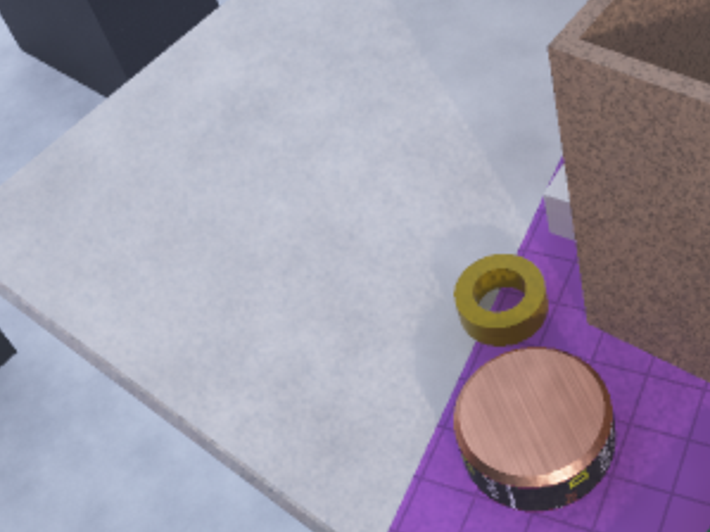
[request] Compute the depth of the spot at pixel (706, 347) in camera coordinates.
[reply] approximately 63.0 cm
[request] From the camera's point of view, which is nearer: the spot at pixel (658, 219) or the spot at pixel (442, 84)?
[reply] the spot at pixel (658, 219)
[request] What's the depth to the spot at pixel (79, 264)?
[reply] approximately 82.3 cm
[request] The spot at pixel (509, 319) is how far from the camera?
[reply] approximately 68.9 cm
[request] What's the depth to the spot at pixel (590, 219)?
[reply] approximately 61.3 cm
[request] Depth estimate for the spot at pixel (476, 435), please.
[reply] approximately 62.9 cm
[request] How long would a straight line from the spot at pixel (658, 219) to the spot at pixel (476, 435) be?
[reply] approximately 15.1 cm
